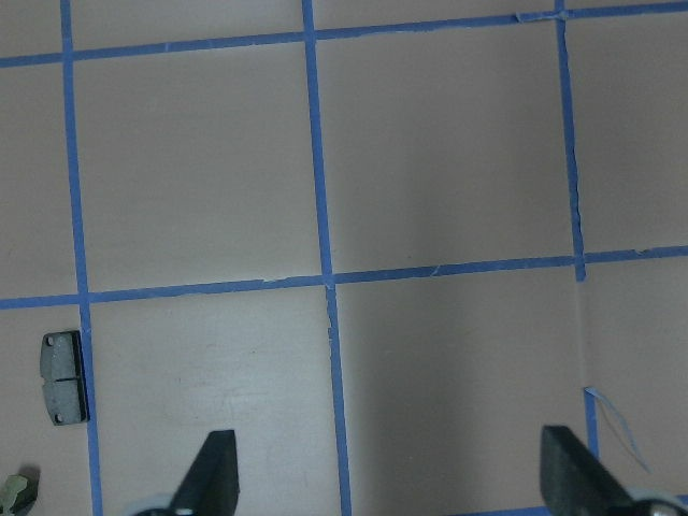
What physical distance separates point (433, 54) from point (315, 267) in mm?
237

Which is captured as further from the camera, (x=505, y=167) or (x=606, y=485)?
(x=505, y=167)

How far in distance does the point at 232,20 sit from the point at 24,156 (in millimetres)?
244

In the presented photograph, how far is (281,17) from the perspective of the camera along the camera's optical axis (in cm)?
48.6

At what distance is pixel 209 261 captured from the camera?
19.06 inches

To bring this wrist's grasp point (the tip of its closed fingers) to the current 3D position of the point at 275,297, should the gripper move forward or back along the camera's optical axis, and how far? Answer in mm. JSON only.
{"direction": "forward", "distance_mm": 323}

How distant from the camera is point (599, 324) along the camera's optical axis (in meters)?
0.478

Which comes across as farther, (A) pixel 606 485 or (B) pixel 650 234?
(B) pixel 650 234

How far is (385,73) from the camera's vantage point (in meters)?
0.485

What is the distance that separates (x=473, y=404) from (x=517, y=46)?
1.145 ft

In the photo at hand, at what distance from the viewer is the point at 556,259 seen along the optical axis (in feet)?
1.572

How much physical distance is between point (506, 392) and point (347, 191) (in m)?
0.247

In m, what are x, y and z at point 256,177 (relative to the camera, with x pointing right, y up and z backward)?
(-0.088, 0.080, -0.485)

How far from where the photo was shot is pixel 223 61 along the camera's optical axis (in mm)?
486

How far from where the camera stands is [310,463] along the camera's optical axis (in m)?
0.480

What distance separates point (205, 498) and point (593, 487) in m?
0.089

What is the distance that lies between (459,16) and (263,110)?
0.692 ft

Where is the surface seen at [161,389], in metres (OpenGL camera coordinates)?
(-0.179, -0.126, -0.483)

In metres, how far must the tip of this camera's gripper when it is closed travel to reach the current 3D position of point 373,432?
0.338

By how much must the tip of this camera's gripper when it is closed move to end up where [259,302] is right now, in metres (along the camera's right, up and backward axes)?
(-0.097, 0.016, -0.323)

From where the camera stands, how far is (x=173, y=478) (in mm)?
482

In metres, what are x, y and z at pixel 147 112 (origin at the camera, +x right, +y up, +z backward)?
(-0.194, 0.144, -0.487)

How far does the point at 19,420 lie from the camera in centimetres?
48.4

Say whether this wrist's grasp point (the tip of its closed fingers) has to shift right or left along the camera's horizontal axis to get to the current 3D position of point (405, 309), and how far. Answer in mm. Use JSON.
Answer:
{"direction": "right", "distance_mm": 44}
